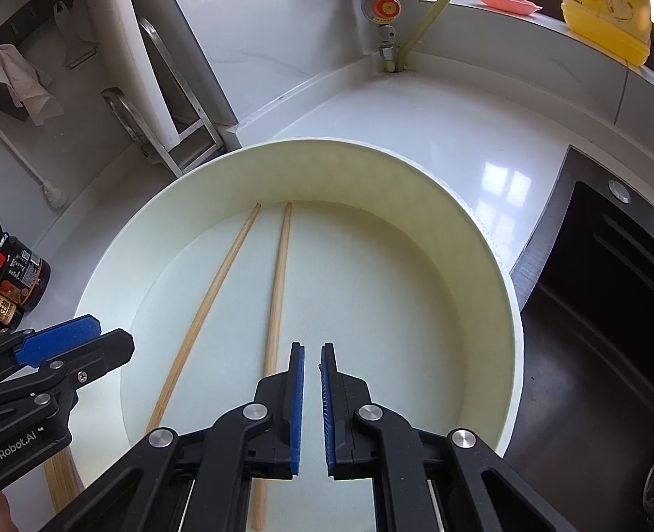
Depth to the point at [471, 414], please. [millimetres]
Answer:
124 mm.
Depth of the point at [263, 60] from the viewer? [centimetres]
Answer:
30.6 cm.
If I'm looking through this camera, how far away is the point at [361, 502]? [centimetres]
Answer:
12.2 cm.
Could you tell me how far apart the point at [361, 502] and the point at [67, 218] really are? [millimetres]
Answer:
622 mm.
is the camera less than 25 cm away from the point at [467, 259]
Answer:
Yes.
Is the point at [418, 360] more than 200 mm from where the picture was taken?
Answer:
No.
